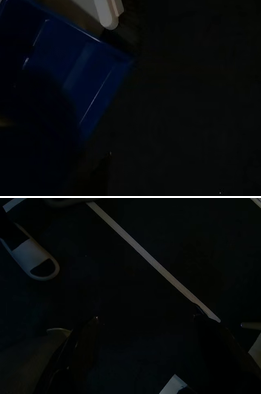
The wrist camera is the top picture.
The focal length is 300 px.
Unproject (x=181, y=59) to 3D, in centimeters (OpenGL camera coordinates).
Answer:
(12.7, 9.5, -74.7)

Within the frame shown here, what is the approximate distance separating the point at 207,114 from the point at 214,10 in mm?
249

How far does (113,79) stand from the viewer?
0.701 meters

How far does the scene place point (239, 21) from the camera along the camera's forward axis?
27.67 inches

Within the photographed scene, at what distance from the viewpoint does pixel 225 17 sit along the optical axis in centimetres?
71.1

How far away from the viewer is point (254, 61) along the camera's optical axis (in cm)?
69.0

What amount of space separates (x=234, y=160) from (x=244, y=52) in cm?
25.9

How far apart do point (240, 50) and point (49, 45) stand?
45.1cm

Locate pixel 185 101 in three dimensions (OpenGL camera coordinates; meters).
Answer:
(0.137, -0.008, -0.744)

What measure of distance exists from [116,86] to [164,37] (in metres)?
0.181

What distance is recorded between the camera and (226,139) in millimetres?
703

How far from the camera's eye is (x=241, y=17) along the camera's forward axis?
702 mm

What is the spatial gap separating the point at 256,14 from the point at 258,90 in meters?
0.175

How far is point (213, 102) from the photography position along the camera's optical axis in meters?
0.720

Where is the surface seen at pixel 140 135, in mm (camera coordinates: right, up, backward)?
(26, -98, -786)

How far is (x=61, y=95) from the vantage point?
29.65 inches

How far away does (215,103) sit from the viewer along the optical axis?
71.7 centimetres

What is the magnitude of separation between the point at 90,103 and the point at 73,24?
0.183m
